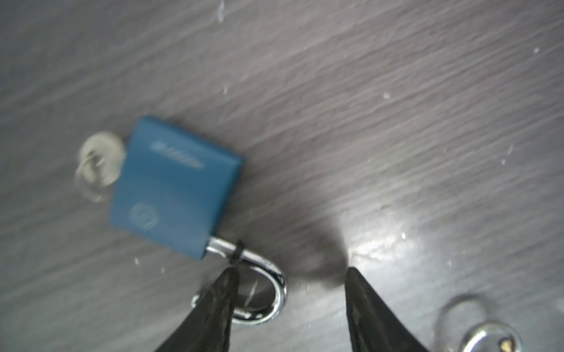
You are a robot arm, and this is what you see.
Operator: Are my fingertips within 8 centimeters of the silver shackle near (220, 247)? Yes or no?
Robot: Yes.
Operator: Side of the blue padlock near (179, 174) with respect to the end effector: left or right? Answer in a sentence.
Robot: In the photo, the blue padlock near (179, 174) is found to the left of the gripper.
